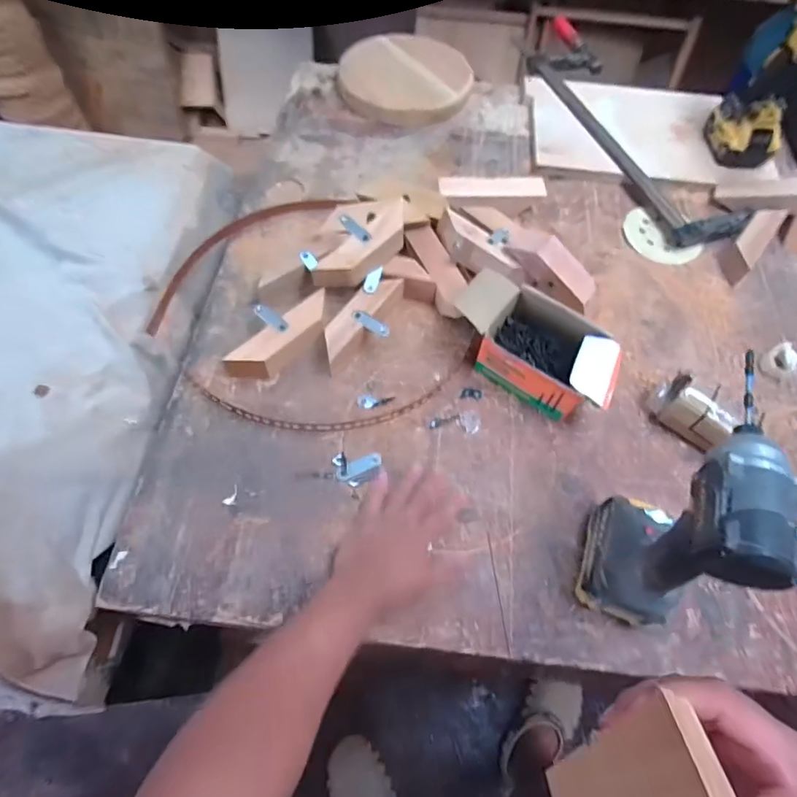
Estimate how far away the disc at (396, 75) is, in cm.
93.8
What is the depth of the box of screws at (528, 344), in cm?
64.0
